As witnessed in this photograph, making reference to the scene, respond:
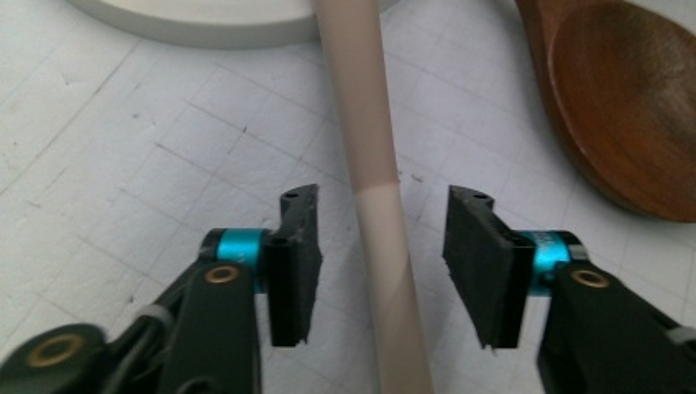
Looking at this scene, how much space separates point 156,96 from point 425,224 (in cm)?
11.1

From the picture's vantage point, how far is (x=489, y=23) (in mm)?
155

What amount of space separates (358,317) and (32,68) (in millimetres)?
152

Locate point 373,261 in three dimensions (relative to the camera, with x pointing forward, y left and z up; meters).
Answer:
(0.089, -0.006, -0.016)

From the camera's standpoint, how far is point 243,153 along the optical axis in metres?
0.129

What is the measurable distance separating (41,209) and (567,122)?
183 mm

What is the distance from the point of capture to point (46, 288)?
0.367ft

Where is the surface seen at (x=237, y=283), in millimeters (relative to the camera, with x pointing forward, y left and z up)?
(65, 20, -16)

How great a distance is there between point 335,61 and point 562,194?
3.84 inches

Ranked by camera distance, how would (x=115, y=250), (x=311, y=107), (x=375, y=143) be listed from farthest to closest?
(x=311, y=107) > (x=115, y=250) > (x=375, y=143)

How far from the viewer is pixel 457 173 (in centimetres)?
13.3

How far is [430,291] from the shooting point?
0.120 m

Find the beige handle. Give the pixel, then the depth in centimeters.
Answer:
[373, 164], 9.3 centimeters

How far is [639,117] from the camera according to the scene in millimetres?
132

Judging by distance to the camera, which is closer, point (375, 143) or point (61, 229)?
point (375, 143)

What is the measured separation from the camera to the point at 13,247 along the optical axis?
0.115m

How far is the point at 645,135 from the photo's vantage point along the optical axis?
0.429 ft

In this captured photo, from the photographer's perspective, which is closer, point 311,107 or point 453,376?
point 453,376
